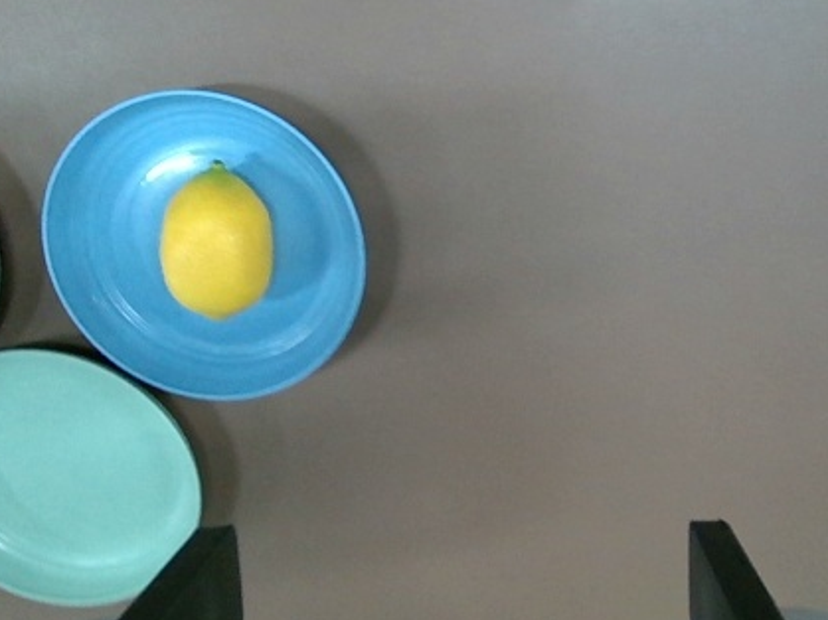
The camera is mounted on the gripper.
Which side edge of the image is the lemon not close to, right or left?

right

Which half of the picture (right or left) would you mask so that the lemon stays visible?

right

